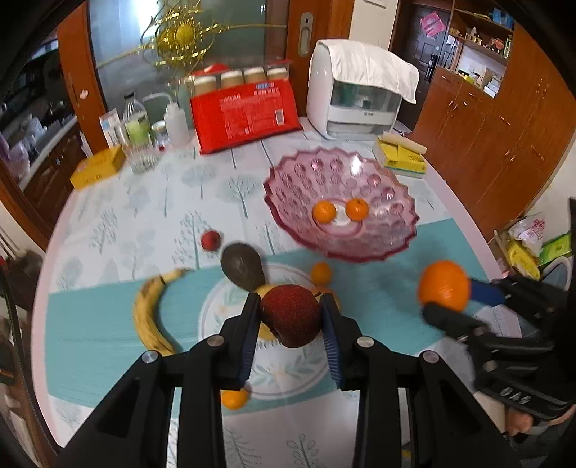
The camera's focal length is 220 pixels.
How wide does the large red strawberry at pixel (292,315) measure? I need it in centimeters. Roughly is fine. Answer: 3
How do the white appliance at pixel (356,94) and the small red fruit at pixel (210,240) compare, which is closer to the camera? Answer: small red fruit
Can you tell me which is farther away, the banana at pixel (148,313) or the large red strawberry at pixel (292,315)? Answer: banana
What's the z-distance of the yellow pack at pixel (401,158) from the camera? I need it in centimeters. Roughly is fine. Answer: 48
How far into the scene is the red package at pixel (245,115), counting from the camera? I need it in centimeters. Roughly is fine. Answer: 48
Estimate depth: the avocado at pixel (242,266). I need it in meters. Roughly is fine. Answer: 0.30
